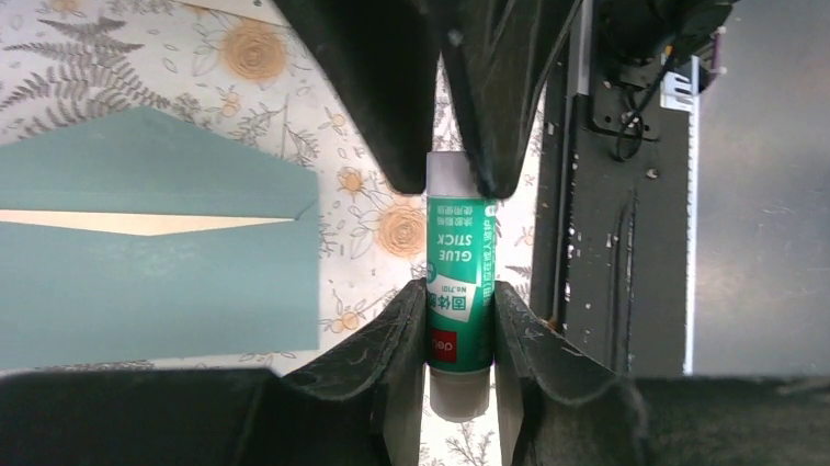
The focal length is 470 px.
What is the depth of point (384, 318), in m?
0.107
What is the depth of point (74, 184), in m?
0.307
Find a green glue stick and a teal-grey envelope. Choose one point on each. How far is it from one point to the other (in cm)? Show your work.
Green glue stick: at (461, 276), depth ~ 12.5 cm
Teal-grey envelope: at (154, 282), depth ~ 31.3 cm
Offset in the image plane ~ 20.9 cm
Depth offset = 31.3 - 12.5 = 18.8 cm
Total distance = sqrt(offset in the image plane**2 + depth offset**2) = sqrt(20.9**2 + 18.8**2) = 28.1 cm
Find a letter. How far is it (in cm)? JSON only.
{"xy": [132, 224], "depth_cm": 31.3}
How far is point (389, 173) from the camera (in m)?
0.130
